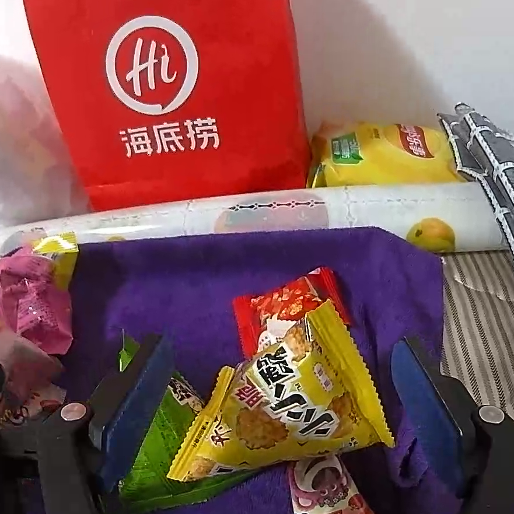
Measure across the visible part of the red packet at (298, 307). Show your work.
Actual size ≈ 6.6 cm
Edges: (237, 327), (339, 294)
Size in pixels = √((339 - 237)² + (327 - 294)²) = 107 px
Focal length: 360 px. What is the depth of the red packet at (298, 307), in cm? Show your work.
Distance = focal length · actual size / size in pixels = 360 · 6.6 / 107 = 22.2 cm
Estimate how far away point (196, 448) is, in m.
0.118
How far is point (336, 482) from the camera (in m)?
0.126
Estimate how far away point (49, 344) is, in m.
0.197
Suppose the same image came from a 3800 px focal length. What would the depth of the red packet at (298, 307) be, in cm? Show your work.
Distance = focal length · actual size / size in pixels = 3800 · 6.6 / 107 = 234.4 cm
